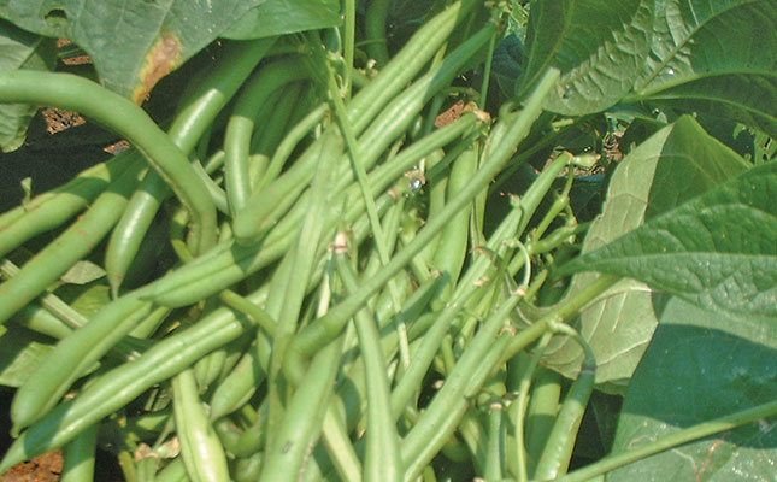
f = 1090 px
Q1. Quick question, how long is the slender bean pod @ (424, 234) in millimeters? Just the number.
A1. 123

Q2. What distance is there between the green bean pod @ (281, 237) and the slender bean pod @ (424, 234) in millimeters? Just the number.
A2. 53

